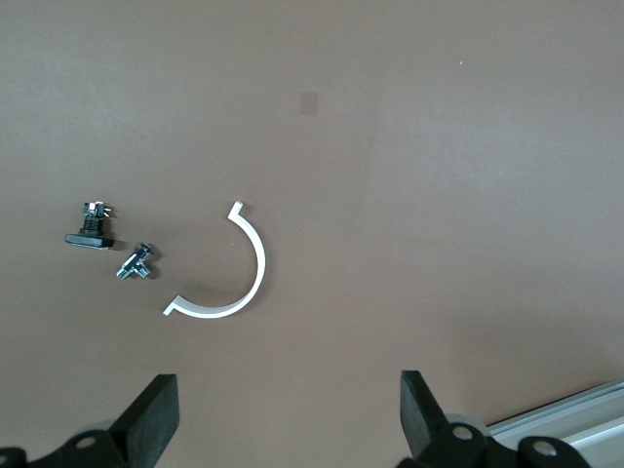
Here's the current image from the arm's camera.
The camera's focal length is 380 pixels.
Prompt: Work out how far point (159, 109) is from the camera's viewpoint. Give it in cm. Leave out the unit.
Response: 51.2

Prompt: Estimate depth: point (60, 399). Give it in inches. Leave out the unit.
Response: 22.8

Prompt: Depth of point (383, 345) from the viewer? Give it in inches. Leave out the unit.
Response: 22.6

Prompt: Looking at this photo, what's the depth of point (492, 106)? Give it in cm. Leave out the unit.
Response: 51.9

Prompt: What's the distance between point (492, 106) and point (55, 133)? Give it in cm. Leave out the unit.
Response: 60.4

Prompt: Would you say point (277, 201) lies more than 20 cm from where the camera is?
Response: Yes

